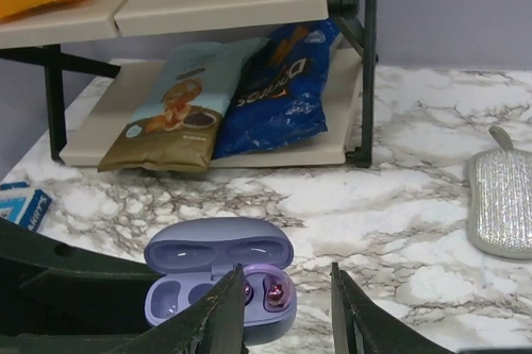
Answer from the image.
Where along the depth axis is the blue-purple charging case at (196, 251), counting from the camera, in cm? Roughly is fine. Answer in JSON. Answer: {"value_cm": 18}
Is it a move to the right to line the TCP up with the blue-purple charging case? Answer in JSON. Answer: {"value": false}
